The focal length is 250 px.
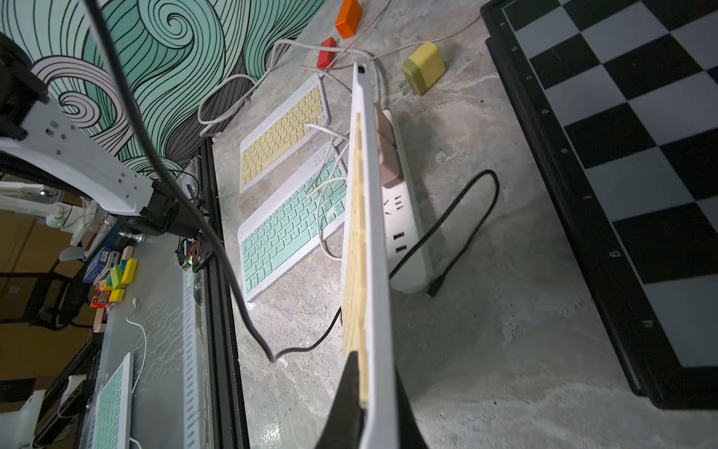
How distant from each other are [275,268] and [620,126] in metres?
0.407

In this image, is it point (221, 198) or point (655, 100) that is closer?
point (655, 100)

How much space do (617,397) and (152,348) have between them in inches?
28.04

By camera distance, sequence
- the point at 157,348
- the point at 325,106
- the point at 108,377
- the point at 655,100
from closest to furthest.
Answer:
the point at 655,100 → the point at 325,106 → the point at 157,348 → the point at 108,377

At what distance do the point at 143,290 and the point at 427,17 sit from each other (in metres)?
0.824

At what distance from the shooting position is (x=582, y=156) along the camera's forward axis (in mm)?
187

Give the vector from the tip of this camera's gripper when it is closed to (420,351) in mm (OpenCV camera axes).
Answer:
(53, 67, 151)

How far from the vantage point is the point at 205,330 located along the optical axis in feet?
1.426

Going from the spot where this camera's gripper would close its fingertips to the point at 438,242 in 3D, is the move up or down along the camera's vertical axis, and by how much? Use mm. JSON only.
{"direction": "up", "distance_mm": 31}

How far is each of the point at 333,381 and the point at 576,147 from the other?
1.024ft

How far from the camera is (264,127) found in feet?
1.800

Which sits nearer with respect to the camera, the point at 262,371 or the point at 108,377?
the point at 262,371

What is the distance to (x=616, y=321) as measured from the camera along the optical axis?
0.156m

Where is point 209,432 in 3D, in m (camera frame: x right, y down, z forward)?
(-0.227, 0.284, 0.364)

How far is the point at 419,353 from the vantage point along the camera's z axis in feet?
0.807

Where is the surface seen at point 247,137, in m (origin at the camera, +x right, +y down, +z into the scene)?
(-0.270, -0.181, 0.576)

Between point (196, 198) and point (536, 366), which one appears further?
point (196, 198)

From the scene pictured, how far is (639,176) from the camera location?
0.547 feet

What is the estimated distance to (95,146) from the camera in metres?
0.365

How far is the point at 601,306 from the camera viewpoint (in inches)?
7.17

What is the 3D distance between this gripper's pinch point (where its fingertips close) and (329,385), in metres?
0.235

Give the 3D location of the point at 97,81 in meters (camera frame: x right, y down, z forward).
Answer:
(-0.585, -0.285, 0.548)

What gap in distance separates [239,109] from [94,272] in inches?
24.57

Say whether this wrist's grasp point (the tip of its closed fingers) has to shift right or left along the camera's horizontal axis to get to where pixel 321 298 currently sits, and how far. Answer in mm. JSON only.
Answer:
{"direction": "left", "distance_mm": 58}

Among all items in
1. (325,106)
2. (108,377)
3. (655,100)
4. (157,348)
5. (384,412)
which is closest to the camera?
(384,412)

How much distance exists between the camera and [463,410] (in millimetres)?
211

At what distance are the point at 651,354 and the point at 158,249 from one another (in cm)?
86.7
